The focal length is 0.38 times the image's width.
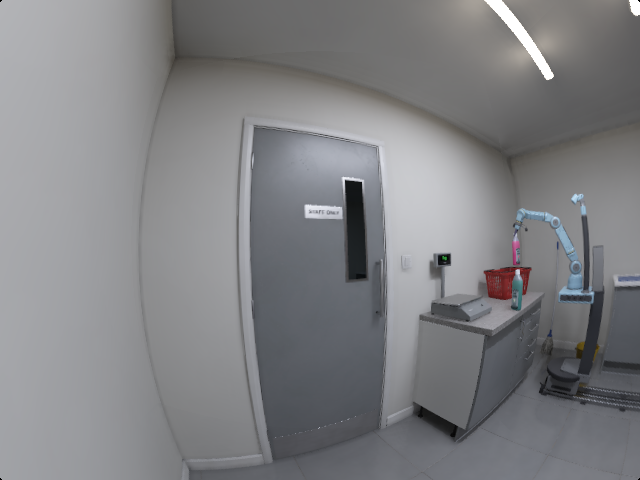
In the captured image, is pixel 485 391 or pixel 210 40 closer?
pixel 210 40

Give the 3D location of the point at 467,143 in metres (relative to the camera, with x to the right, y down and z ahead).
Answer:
(1.479, -0.968, 1.961)

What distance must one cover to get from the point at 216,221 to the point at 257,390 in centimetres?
88.4

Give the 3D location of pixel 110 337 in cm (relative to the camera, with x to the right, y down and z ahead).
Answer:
(-68.9, 32.1, 53.0)

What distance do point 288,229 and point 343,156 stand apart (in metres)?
0.555

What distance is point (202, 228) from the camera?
103.1 centimetres

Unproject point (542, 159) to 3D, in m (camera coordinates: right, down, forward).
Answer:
(2.817, -1.019, 1.988)

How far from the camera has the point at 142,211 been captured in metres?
0.915

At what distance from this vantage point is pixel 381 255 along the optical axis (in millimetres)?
1412

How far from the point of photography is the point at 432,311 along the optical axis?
1.446 m

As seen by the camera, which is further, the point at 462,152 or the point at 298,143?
the point at 462,152

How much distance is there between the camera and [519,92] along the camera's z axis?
46.15 inches

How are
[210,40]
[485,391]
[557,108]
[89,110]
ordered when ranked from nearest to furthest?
1. [89,110]
2. [210,40]
3. [485,391]
4. [557,108]

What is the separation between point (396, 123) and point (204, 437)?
238.8 centimetres

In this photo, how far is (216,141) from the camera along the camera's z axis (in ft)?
3.525

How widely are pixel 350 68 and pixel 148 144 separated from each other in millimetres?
1289

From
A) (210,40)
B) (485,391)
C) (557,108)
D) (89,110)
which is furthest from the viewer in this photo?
(557,108)

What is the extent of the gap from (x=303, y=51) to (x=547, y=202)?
122.51 inches

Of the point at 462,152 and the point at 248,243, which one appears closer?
the point at 248,243

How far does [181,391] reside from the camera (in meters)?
0.905

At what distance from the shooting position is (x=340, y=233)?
131.3 centimetres

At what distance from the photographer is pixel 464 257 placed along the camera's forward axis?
5.787ft

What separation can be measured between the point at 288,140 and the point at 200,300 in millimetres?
940
